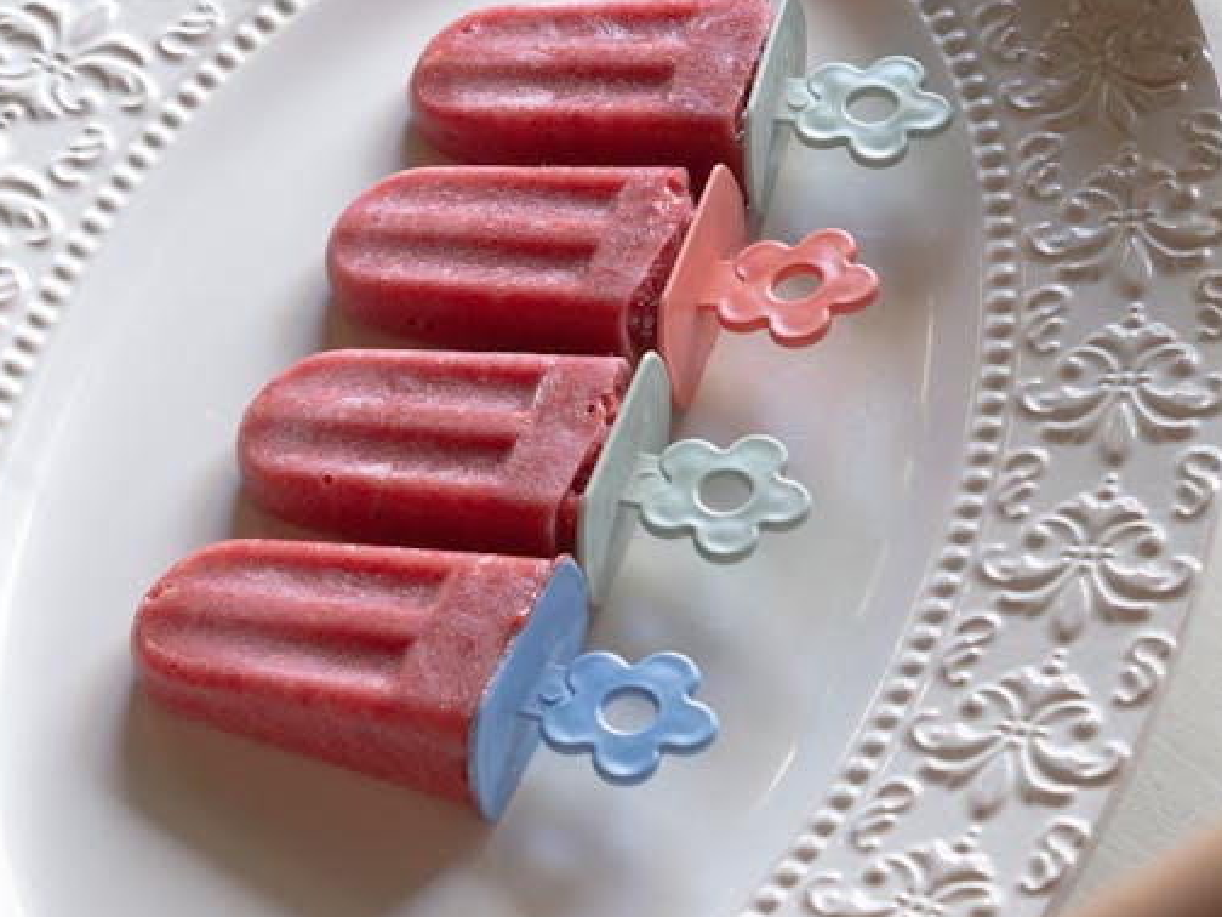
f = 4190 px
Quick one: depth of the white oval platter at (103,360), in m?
Roughly 0.845 m

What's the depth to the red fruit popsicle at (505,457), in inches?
Roughly 31.1 in

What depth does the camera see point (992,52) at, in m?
Roughly 0.864 m

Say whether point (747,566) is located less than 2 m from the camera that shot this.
Yes

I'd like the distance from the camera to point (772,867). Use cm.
Roughly 74.8 cm

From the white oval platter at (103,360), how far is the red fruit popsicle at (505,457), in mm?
Roughly 100 mm

